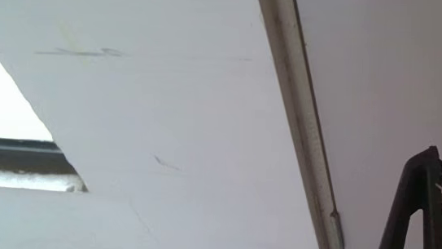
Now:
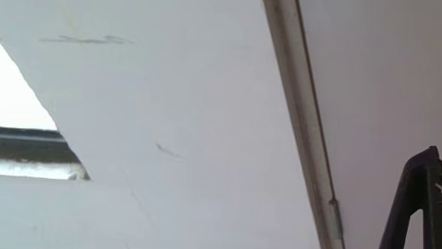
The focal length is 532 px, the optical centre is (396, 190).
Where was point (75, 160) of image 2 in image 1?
[72, 171]
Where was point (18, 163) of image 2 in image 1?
[15, 175]
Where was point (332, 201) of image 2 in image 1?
[333, 213]
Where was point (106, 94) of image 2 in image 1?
[102, 106]
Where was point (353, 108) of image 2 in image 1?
[354, 120]
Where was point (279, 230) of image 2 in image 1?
[280, 242]
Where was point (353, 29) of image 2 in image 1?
[354, 41]
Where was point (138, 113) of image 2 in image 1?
[136, 125]
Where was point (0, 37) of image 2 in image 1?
out of view
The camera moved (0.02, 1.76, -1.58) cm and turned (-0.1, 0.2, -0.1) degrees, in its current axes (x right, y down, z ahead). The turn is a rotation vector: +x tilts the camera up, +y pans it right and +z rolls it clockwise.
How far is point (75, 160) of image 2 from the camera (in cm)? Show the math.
Match in image 1: (72, 171)
Lens distortion: small
Without the rotation = (72, 171) rotated by (0.1, -0.2, 0.1) degrees = (69, 169)
Disparity in y = 169 - 160 = 9 px, too small to triangulate
Depth by eye: about 92.0 cm
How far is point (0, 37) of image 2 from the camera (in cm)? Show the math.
Match in image 1: out of view, so can't triangulate
Depth by eye: about 70.9 cm
